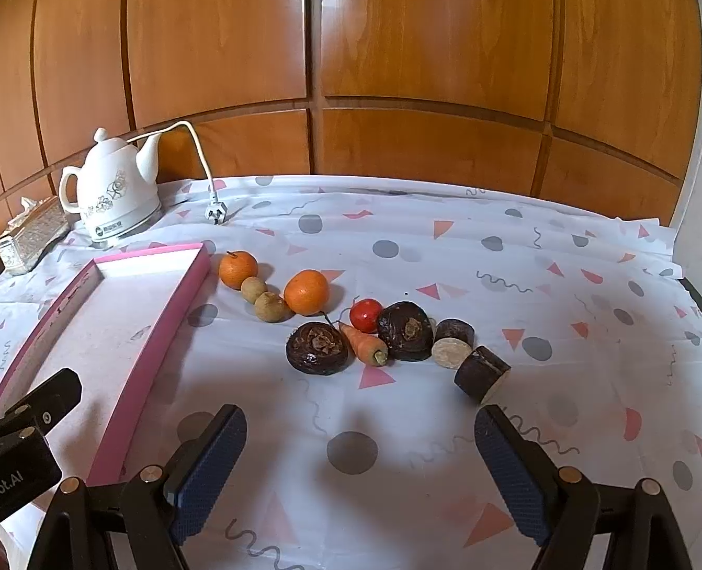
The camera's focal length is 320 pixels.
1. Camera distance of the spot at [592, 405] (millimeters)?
Maybe 193 millimeters.
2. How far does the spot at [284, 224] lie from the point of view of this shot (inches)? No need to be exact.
About 16 inches.
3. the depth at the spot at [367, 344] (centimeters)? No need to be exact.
Its depth is about 23 centimeters.
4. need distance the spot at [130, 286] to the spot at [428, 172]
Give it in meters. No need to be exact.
0.47 meters
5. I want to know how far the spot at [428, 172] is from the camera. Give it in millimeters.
I'd estimate 501 millimeters.
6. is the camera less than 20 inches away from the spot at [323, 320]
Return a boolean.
True
